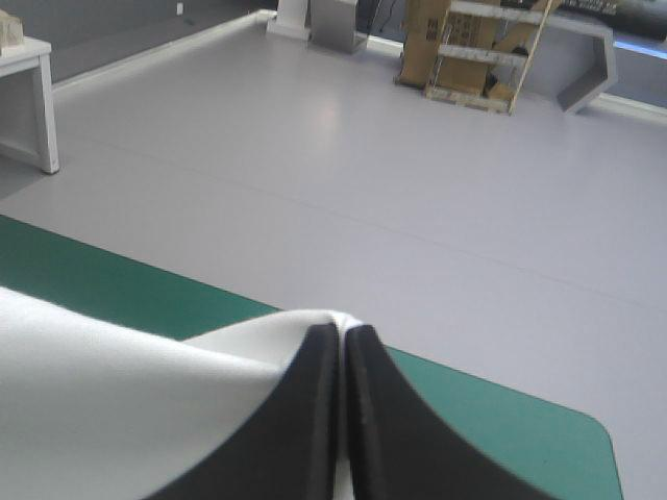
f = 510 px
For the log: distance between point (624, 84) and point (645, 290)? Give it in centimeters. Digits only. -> 330
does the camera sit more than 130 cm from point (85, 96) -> yes
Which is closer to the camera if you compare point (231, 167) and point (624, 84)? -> point (231, 167)
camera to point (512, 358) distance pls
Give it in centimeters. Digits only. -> 192
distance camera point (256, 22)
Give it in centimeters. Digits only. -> 588
